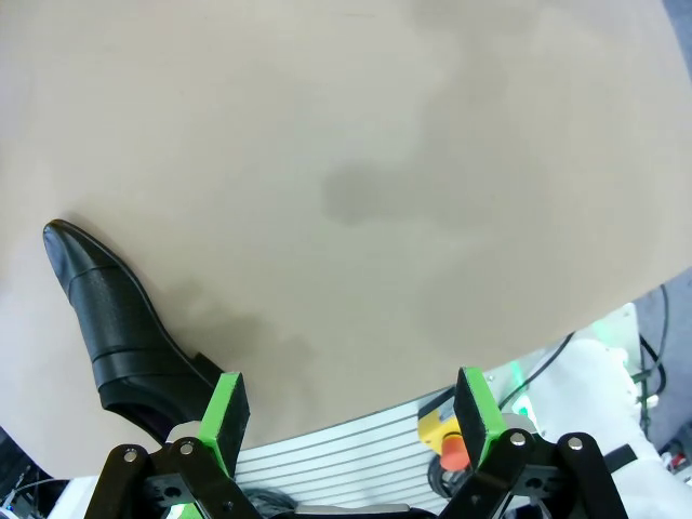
> How much distance separates the camera from the spot at [112, 264]? Report lengths in cm. Return JSON.
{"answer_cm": 31.1}
> How much distance separates the camera from the spot at [502, 268]? Report lengths in cm. Return JSON.
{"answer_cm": 29.5}
> How much distance separates the camera from the spot at [522, 311]? Report lengths in cm. Return JSON.
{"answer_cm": 30.9}
> How much distance separates the camera from the spot at [500, 138]? Report lengths in cm. Return JSON.
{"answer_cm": 25.3}
> How much distance separates the camera from the spot at [119, 476]? Report lengths in cm. Return JSON.
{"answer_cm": 7.7}
